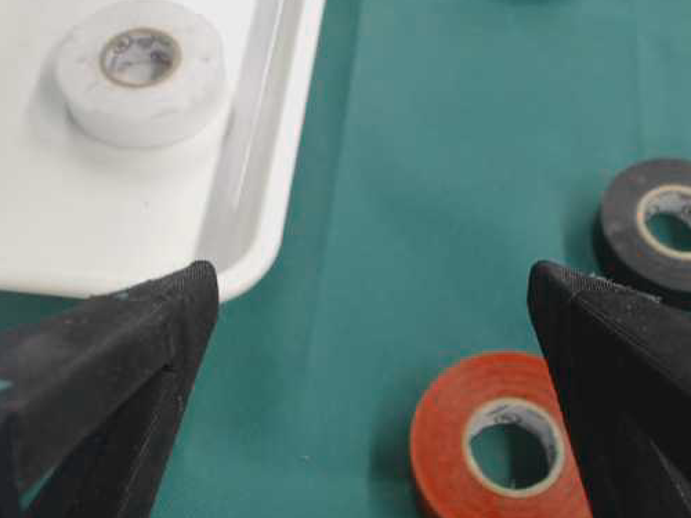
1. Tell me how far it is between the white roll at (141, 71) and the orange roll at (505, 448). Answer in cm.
24.2
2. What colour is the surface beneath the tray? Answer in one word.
Green
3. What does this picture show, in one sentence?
A gripper's two dark fingers reach over a work surface where several rolls of tape are lying.
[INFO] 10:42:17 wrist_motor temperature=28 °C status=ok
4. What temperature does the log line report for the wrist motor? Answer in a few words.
28 °C
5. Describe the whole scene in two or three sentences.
Seen from a gripper's camera, a green surface holds a red-orange roll of tape and a black one towards the right. A white tray in the upper left has a white roll of tape in it. Two dark gripper fingers come in from the lower left and right.
